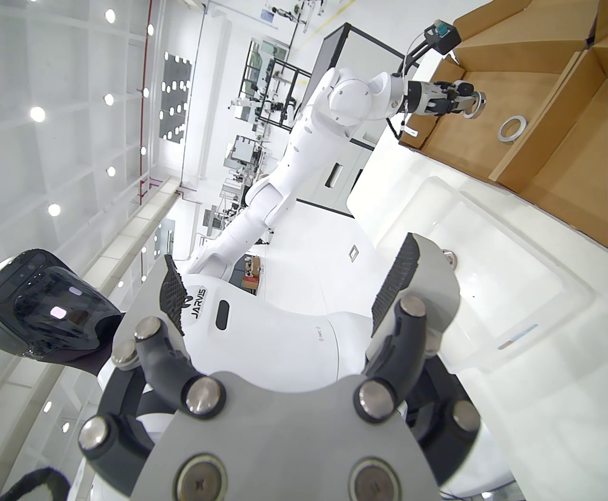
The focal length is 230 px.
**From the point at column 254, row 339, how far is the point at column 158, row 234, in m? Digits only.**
6.286

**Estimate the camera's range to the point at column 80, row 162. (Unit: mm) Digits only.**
3817

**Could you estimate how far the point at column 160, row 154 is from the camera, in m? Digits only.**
5.518

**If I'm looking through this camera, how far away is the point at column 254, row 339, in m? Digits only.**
0.442

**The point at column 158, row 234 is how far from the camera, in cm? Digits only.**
577.2

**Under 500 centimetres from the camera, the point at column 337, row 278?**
Yes.

